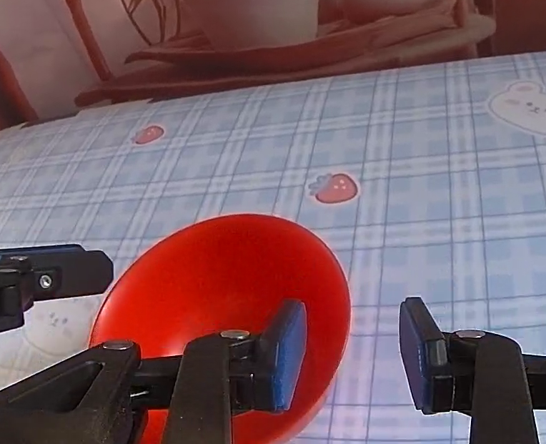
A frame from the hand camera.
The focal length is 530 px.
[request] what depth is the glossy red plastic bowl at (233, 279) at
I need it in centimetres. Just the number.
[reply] 26.3
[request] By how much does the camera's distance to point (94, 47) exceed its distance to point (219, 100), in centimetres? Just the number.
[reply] 11.3
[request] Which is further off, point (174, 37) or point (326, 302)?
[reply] point (174, 37)
